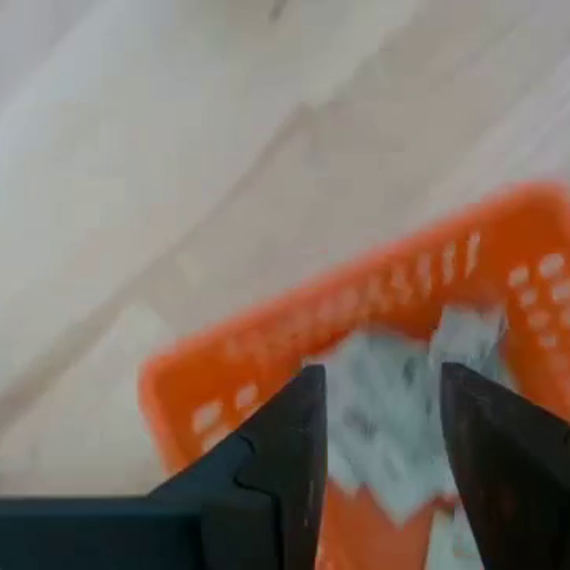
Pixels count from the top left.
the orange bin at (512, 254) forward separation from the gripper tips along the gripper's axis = 44 millimetres
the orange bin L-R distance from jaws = 41 millimetres right
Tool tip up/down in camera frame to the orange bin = up
